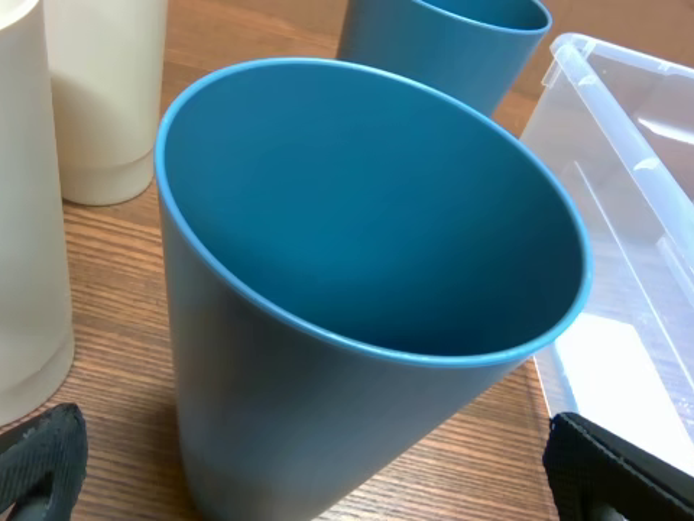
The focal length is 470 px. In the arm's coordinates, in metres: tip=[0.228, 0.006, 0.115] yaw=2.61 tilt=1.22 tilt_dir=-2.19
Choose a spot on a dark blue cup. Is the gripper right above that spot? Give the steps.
Dark blue cup: pixel (360, 275)
Going straight down, the gripper lands at: (315, 428)
Error right in the picture ≈ 0.021 m
Error up in the picture ≈ 0.067 m
Picture right, in the arm's axes = (cos(yaw), sin(yaw)) = (cos(2.61), sin(2.61)) = (-0.862, 0.507)
Picture up, in the arm's axes = (-sin(yaw), cos(yaw)) = (-0.507, -0.862)
Move = error right × picture right + error up × picture up = 0.021 × (-0.862, 0.507) + 0.067 × (-0.507, -0.862) = (-0.052, -0.047) m
Goal = tip + move = (0.228, 0.006) + (-0.052, -0.047) = (0.176, -0.041) m
Length of the move = √((-0.052)² + (-0.047)²) = 0.070 m
Lined up (within 0.02 m)? 0.070 ≥ 0.02, so no
